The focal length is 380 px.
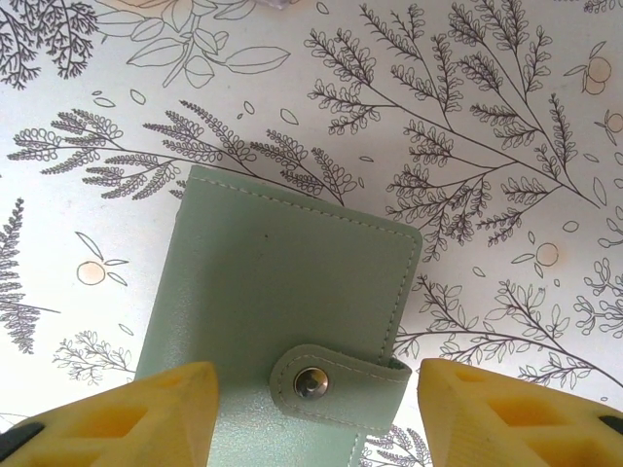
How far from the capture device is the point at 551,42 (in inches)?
5.27

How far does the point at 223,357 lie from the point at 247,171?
0.059 metres

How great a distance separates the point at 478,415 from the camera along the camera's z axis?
6.4cm

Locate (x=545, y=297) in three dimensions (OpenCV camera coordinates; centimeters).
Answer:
(8.7, 2.4, 14.2)

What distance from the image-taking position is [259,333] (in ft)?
0.312

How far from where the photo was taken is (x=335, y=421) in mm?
97

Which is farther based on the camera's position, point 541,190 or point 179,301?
point 541,190

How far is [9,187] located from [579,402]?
0.157 m

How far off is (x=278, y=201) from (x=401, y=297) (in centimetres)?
4.1

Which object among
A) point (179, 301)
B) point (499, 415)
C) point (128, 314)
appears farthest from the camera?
point (128, 314)

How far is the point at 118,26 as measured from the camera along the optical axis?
0.381 feet

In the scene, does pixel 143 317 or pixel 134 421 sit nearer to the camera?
pixel 134 421

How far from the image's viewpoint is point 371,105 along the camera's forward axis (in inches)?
5.04

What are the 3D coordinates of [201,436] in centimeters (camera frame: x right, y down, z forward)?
(-2.4, 4.4, 8.2)

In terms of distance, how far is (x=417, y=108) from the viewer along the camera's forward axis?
5.11 inches

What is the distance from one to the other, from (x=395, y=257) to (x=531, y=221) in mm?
72

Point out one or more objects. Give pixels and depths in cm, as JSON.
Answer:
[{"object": "card holder", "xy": [283, 282], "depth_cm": 9.5}]

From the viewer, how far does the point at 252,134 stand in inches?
4.88
